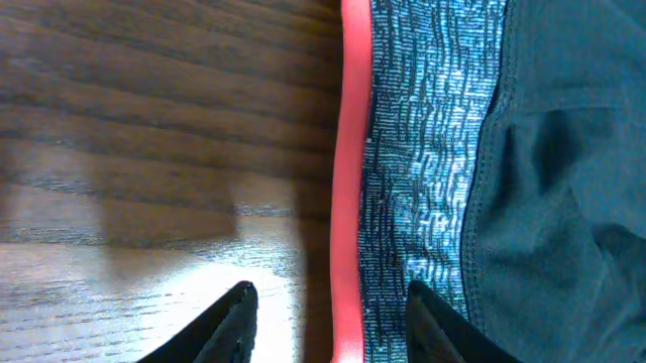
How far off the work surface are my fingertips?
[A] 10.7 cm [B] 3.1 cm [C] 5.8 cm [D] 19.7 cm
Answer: B
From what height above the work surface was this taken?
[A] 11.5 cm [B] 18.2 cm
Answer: A
